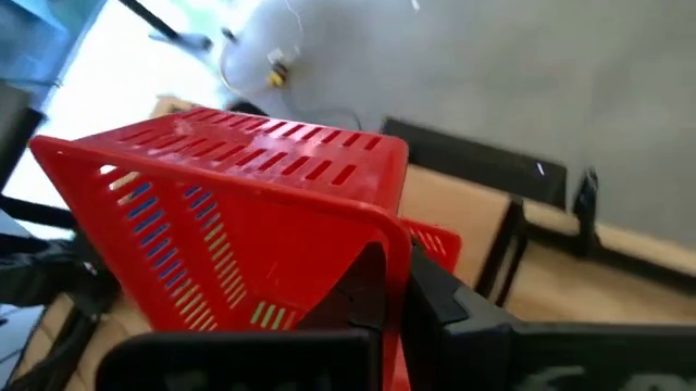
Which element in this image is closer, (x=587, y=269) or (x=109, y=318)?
(x=587, y=269)

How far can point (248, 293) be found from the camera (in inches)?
8.30

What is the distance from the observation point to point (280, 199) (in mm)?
84

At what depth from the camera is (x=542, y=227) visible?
0.403 m

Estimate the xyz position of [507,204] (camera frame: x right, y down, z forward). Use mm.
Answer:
(120, 5, 273)

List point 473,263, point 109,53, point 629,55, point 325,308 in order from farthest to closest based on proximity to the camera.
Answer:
point 109,53, point 629,55, point 473,263, point 325,308

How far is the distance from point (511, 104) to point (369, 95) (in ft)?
2.020

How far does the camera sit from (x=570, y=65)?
1.305 m

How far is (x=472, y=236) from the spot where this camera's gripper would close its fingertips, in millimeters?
213

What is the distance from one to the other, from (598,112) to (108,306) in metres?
1.529

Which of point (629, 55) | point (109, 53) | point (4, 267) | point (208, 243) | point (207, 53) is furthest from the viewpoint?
point (109, 53)

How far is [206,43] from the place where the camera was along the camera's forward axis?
222.5 cm

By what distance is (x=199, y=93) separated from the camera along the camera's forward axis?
2.102m

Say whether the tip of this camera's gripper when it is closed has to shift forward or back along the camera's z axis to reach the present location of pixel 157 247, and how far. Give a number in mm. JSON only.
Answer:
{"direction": "forward", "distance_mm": 52}

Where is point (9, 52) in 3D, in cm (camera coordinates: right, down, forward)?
(-252.7, -106.8, 257.7)

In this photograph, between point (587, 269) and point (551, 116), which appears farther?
point (551, 116)

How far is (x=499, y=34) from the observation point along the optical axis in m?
1.458

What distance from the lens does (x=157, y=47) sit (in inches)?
96.99

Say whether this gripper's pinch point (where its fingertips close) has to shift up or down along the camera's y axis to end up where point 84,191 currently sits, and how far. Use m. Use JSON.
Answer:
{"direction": "up", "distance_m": 0.021}

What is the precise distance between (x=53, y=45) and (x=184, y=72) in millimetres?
1418

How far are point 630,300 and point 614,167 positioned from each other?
995 millimetres

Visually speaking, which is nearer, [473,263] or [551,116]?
[473,263]

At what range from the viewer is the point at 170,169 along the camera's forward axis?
98 millimetres

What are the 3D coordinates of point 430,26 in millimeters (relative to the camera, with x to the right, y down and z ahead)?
(354, -785, 1608)

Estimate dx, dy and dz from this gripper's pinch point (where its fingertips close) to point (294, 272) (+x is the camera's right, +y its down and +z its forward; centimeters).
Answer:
(-4.3, 2.3, 8.9)

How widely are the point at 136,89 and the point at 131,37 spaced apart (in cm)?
57.1

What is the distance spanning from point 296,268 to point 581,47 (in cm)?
154.9
